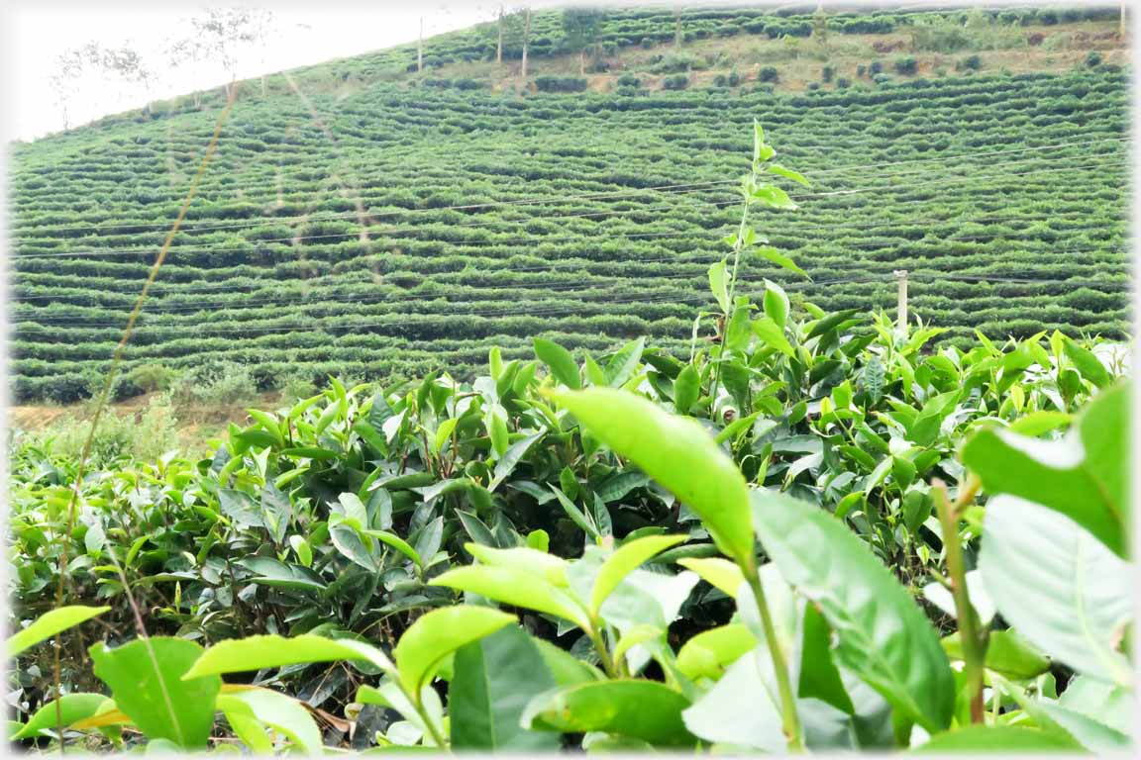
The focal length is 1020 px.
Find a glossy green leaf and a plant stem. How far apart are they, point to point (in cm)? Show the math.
Glossy green leaf: at (858, 607), depth ≈ 28.1 cm
Plant stem: at (962, 596), depth ≈ 28.0 cm
Gap across the image ≈ 2.8 cm
Depth gap = 28.1 - 28.0 = 0.1 cm
Total distance = √(gap across the image² + depth gap²) = √(2.8² + 0.1²) = 2.8 cm
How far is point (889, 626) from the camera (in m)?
0.281
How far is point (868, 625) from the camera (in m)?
0.281
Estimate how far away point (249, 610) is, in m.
0.327
